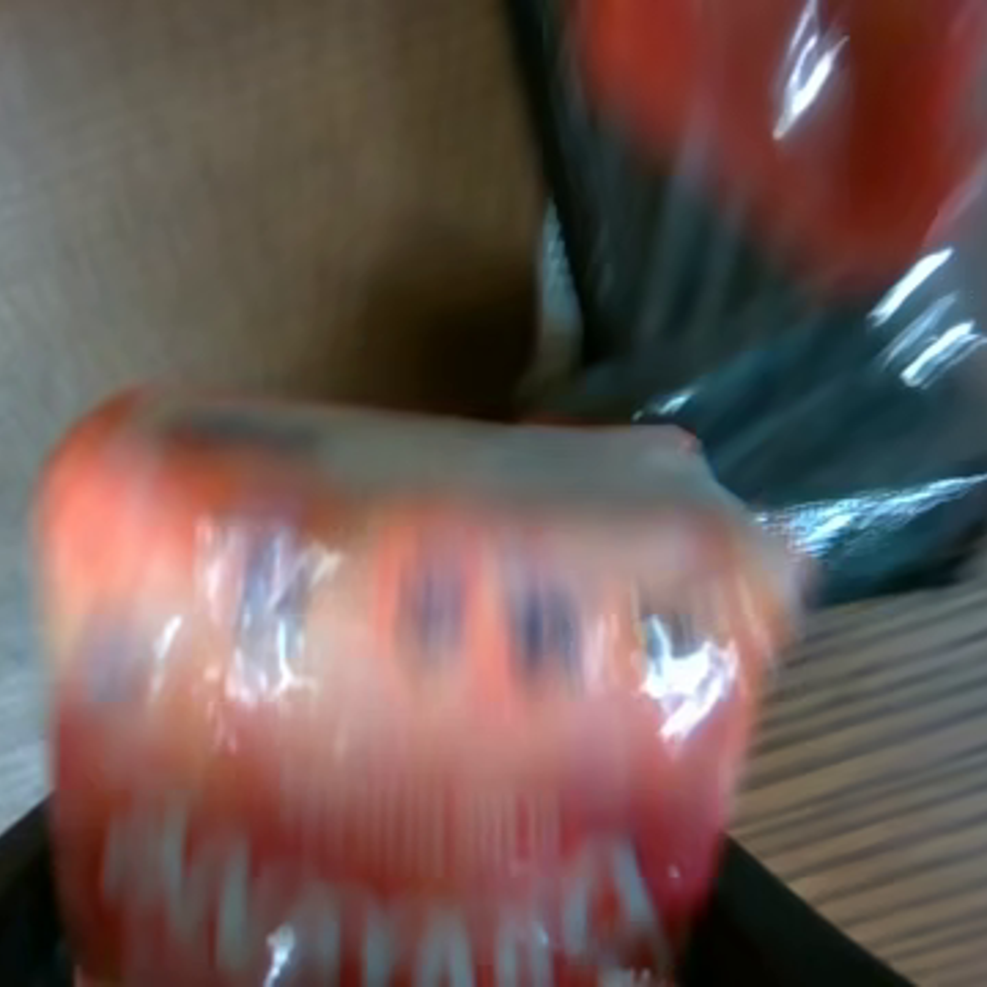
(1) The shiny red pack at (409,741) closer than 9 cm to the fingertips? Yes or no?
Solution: yes
